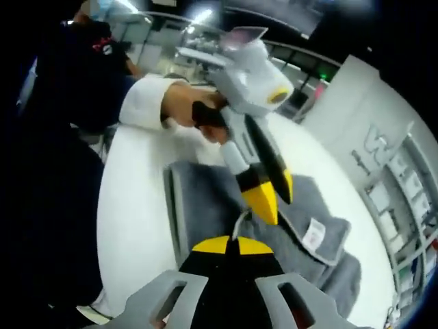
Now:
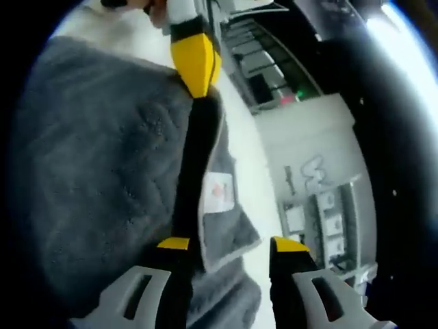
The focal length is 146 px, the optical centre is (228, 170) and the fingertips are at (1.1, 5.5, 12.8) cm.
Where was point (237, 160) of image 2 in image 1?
[311, 175]
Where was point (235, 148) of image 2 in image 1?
[303, 164]
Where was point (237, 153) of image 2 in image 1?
[309, 170]
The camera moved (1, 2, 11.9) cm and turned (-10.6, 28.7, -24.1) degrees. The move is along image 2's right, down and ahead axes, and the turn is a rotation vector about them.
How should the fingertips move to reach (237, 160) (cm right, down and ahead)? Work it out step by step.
Match in image 1: (311, 175)
Lens distortion: too large to triangulate
Estimated depth: about 34.7 cm
Right of the camera: about 2.3 cm
Down from the camera: about -2.4 cm
From the fingertips = (right, down, depth) - fingertips = (2.3, -2.4, 34.7) - (1.1, 5.5, 12.8) = (1.2, -7.9, 21.9) cm
If I closed now, would that point be between the fingertips? no
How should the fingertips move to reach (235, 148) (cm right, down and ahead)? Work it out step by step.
Match in image 1: (303, 164)
Lens distortion: small
With the camera's turn undone = (303, 164) rotated by (10.6, -28.7, 24.1) degrees = (228, 153)
Disparity in x = 228 - 235 = -7 px, too small to triangulate
Estimated depth: about 36.4 cm
Right of the camera: about 1.9 cm
Down from the camera: about -5.6 cm
From the fingertips = (right, down, depth) - fingertips = (1.9, -5.6, 36.4) - (1.1, 5.5, 12.8) = (0.8, -11.1, 23.6) cm
If I closed now, would that point be between the fingertips? no
